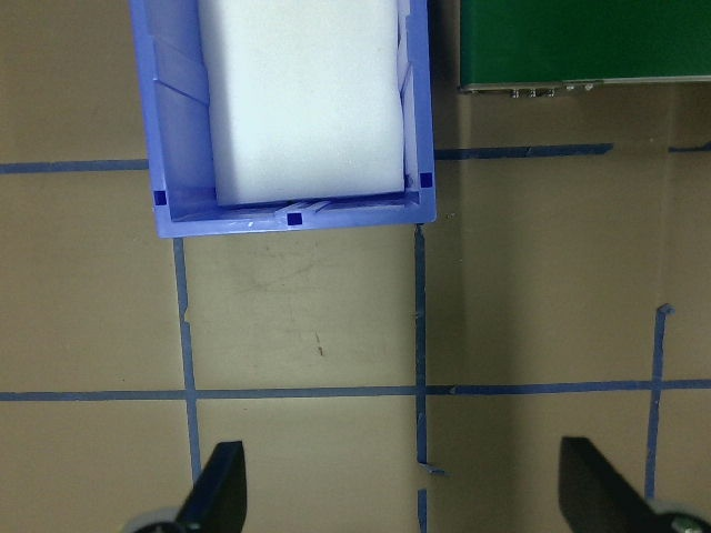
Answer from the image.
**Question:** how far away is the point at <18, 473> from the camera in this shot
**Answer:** Approx. 562 mm.

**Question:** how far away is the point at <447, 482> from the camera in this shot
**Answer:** Approx. 546 mm.

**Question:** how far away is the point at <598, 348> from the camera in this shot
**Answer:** Approx. 515 mm.

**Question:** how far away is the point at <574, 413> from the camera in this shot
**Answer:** Approx. 528 mm.

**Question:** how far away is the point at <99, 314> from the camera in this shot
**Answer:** Approx. 528 mm.

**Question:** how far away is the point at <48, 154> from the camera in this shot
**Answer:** Approx. 502 mm.

